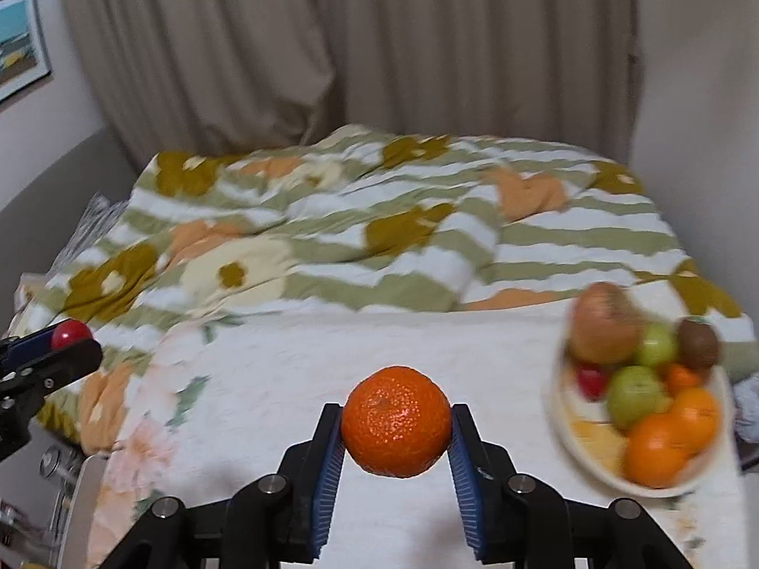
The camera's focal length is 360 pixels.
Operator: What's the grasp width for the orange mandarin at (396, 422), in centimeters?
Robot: Approximately 3.5 centimeters
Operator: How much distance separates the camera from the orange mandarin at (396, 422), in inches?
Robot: Approximately 4.0 inches
